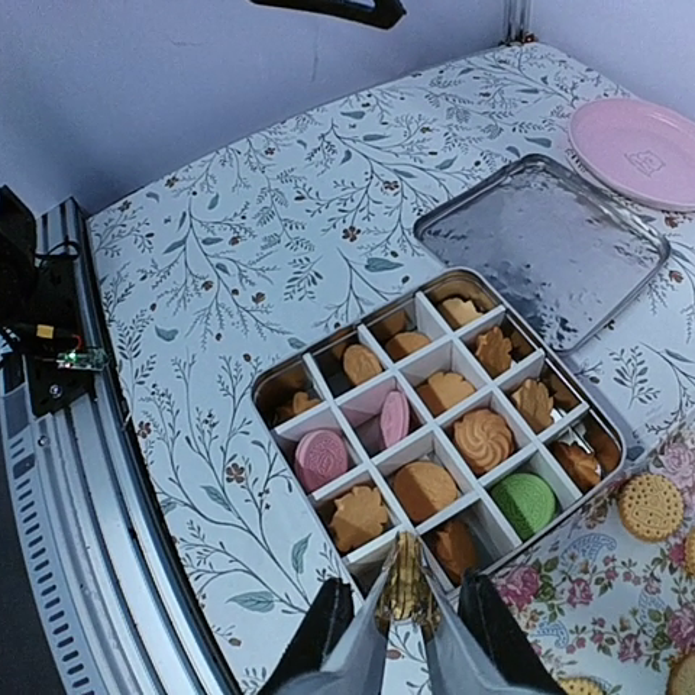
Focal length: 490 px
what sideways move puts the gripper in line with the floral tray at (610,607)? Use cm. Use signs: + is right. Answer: 13.4
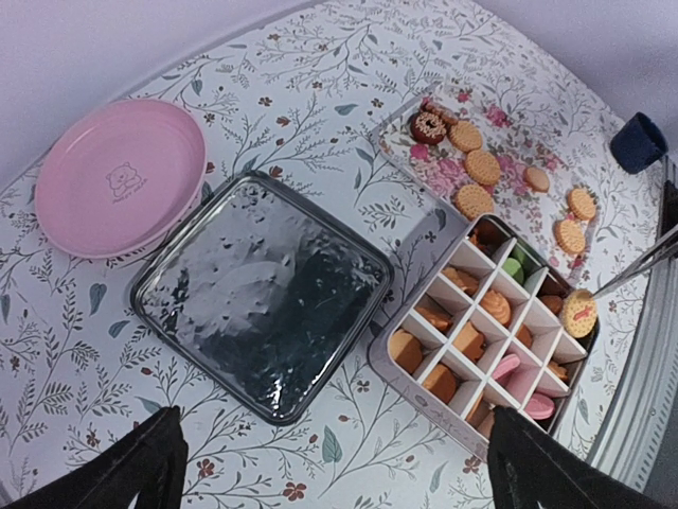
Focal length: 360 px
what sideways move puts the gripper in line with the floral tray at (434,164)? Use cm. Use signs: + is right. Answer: 11.5
